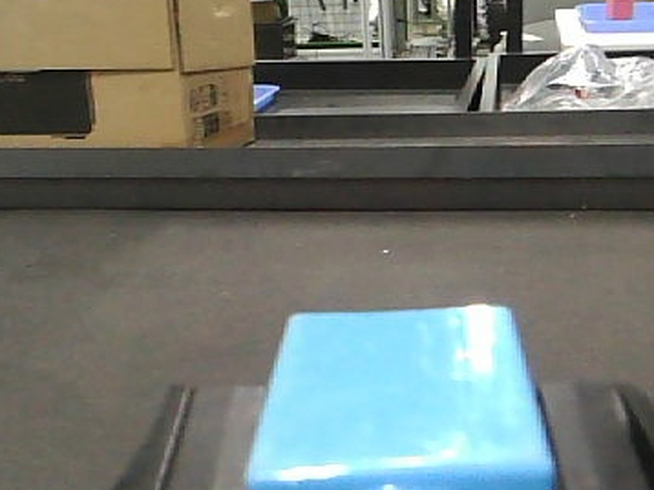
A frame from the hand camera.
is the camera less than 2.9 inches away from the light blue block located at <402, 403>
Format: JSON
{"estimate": false}

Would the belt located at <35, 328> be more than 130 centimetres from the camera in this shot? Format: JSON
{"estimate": false}

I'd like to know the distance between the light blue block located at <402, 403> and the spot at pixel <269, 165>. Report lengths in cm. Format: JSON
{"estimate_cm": 92}

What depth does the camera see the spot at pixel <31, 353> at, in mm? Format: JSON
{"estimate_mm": 775}

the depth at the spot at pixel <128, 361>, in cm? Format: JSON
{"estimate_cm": 75}

